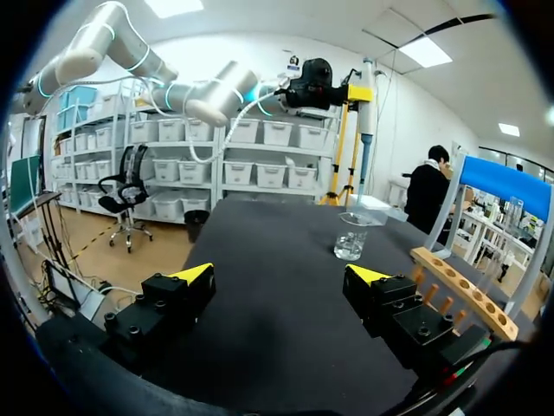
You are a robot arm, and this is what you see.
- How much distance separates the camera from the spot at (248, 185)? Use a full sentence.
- The distance between the lens and the spot at (248, 185) is 1.78 m.
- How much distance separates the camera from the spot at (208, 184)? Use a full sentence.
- The distance between the lens and the spot at (208, 184) is 1.72 m.
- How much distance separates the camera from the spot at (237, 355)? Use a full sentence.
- The distance between the lens and the spot at (237, 355) is 0.14 m.
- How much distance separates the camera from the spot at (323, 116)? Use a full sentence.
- The distance between the lens and the spot at (323, 116) is 1.77 m.
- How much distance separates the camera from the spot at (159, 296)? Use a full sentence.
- The distance between the lens and the spot at (159, 296) is 0.07 m.
